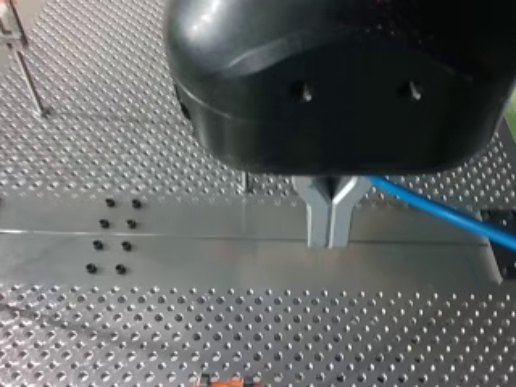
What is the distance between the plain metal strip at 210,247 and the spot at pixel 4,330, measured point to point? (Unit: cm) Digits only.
21.6
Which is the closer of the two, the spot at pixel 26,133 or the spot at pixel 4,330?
spot at pixel 4,330
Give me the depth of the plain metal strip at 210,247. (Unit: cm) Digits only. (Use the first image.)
55.7
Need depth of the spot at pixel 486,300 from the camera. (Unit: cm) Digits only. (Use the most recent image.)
51.4
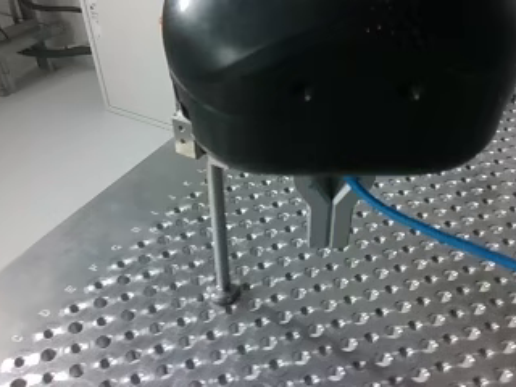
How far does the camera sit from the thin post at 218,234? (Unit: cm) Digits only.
26.6
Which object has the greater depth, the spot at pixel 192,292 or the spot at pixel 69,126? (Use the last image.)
spot at pixel 69,126
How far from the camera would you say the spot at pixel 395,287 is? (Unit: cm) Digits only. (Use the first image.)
52.3
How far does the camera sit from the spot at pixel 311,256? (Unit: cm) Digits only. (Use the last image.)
32.3
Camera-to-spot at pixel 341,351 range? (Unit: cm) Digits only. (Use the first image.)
47.7
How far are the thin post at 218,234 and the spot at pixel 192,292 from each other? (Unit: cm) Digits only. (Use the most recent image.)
5.5
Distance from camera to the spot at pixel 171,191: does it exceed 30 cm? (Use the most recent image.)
yes
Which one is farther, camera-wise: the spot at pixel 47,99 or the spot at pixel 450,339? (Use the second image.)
spot at pixel 47,99
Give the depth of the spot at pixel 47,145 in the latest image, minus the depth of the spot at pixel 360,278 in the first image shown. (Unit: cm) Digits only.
112.8
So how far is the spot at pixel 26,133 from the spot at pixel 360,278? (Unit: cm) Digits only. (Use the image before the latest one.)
46.8
